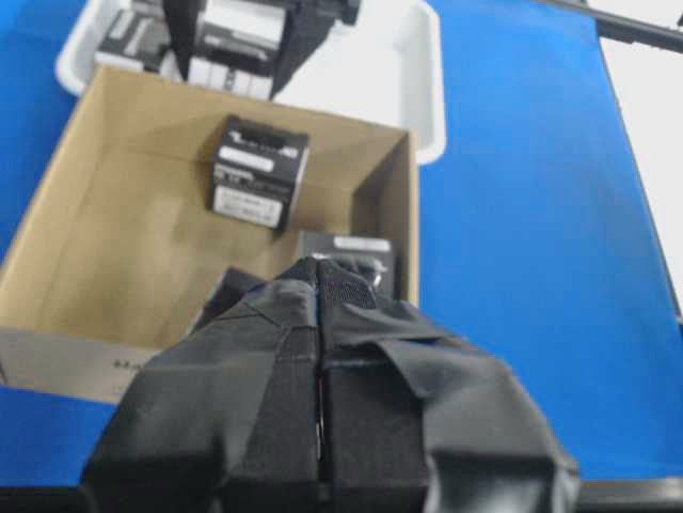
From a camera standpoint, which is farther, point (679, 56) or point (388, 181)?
point (679, 56)

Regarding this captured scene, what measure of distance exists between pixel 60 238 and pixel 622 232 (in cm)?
40.1

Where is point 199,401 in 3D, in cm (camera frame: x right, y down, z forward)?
(-1.5, 1.7, 7.7)

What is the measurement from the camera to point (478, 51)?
63.5 cm

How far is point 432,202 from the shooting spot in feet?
1.622

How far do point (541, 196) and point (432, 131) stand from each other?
0.337 feet

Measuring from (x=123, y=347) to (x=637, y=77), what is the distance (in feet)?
2.023

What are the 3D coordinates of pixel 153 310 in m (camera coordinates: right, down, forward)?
(-0.100, 0.033, 0.386)

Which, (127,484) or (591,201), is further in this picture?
(591,201)

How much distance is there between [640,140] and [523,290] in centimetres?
27.3

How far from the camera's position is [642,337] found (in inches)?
17.98

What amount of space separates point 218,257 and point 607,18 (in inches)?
21.97

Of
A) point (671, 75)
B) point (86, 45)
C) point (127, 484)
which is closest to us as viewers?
point (127, 484)

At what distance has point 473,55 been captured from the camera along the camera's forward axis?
631 mm

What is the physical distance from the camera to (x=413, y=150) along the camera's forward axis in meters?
0.423

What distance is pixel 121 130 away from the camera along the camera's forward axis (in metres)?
0.449

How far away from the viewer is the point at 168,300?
39.2 centimetres

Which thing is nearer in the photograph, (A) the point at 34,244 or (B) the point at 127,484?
(B) the point at 127,484

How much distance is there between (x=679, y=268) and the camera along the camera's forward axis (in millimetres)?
528

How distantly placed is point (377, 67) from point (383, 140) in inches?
6.62

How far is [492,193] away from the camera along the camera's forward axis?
0.514 m

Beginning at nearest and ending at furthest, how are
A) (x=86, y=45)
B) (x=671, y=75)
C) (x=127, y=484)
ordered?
(x=127, y=484) < (x=86, y=45) < (x=671, y=75)

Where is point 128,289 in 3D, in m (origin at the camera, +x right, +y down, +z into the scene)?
(-0.115, 0.021, 0.391)
